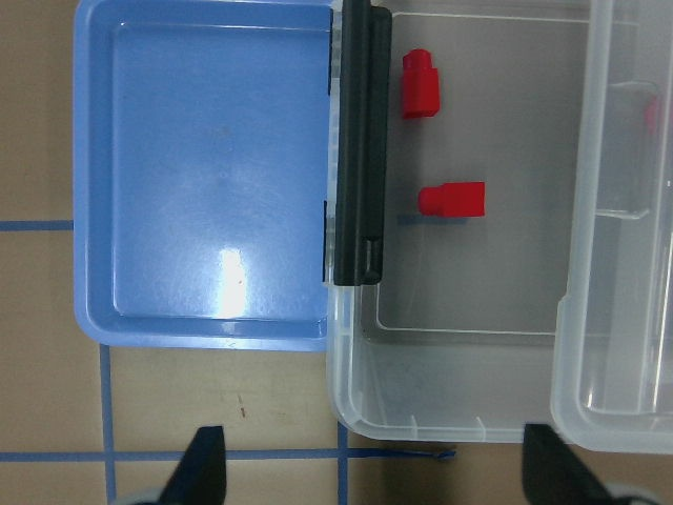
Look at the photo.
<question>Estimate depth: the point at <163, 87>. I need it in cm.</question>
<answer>About 46.4 cm.</answer>
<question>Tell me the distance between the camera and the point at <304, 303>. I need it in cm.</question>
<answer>About 48.0 cm from the camera.</answer>
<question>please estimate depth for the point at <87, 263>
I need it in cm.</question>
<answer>Estimated at 45.0 cm.</answer>
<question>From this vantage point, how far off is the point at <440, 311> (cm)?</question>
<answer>About 48.2 cm.</answer>
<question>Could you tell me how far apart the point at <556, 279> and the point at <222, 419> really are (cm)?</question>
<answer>I'd say 36.1 cm.</answer>
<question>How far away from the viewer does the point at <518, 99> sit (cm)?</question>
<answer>It's roughly 46.7 cm from the lens.</answer>
